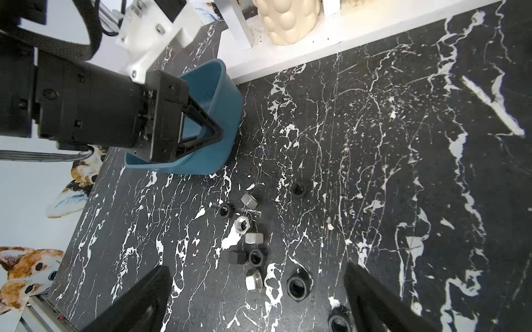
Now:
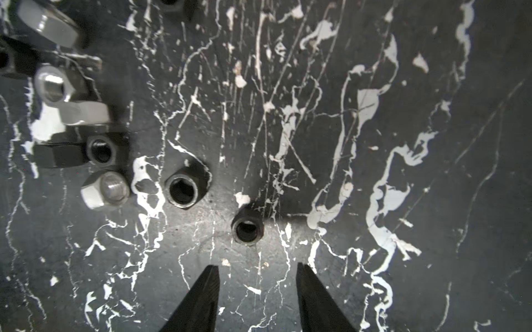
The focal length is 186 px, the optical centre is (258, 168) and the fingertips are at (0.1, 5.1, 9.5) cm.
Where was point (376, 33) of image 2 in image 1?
[409, 206]
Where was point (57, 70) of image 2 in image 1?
[245, 217]
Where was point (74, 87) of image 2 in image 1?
[250, 225]
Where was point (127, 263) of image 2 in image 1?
out of view
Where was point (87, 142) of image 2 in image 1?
[250, 252]
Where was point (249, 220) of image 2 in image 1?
[340, 319]
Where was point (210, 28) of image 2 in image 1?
[314, 201]
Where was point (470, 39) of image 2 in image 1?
[478, 211]
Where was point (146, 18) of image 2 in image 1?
[284, 197]
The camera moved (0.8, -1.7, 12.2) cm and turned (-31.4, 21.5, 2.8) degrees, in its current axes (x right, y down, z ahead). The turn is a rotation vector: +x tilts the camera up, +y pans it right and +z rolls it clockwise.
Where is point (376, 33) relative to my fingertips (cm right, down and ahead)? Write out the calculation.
Match in image 1: (409, 206)
Lens distortion: small, but non-square pixels can throw off triangulation
Depth ≈ 10.8 cm
Right of the camera ≈ 6.9 cm
Down from the camera ≈ -7.3 cm
Offset = (right, down, depth) - fingertips = (6.9, -7.3, 10.8) - (0.1, 5.1, 9.5) = (6.8, -12.4, 1.3) cm
Between the fingers? no
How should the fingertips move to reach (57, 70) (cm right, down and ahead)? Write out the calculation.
Match in image 1: (245, 217)
Lens distortion: small
With the camera's turn undone = (245, 217) rotated by (31.4, -21.5, -2.8) degrees = (167, 113)
Parallax in x = 167 - 57 = 110 px
Pixels from centre = 167 - 258 = -91 px
Depth = (focal length × move right - pixels from centre × move ahead) / parallax = (186 × 0.8 - (-91) × 12.2) / 110 = (148.8 - (-1110.2)) / 110 = 1259 / 110 = 11.4 cm
Right of the camera ≈ -12.3 cm
Down from the camera ≈ -5.7 cm
Offset = (right, down, depth) - fingertips = (-12.3, -5.7, 11.4) - (0.1, 5.1, 9.5) = (-12.4, -10.8, 1.9) cm
Between the fingers? no
